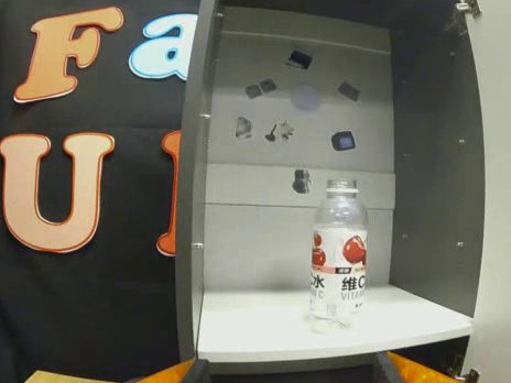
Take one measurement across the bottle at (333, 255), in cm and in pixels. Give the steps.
Actual size: about 6.2 cm
Edge pixels: (311, 255), (366, 257)
Size in pixels = sqrt((366 - 311)^2 + (257 - 255)^2) = 55 px
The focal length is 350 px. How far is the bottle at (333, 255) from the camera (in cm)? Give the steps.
Distance from the camera = focal length * actual size / size in pixels = 350 * 6.2 / 55 = 39.5 cm
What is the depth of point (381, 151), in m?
0.677
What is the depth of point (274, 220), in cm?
62.0
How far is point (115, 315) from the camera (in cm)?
70.3
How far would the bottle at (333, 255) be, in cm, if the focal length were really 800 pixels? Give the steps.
Distance from the camera = focal length * actual size / size in pixels = 800 * 6.2 / 55 = 90.2 cm
